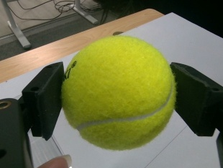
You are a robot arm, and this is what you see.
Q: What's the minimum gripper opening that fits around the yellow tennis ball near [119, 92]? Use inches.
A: 2.7 inches.
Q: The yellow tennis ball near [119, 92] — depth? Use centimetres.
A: 7.8 centimetres.
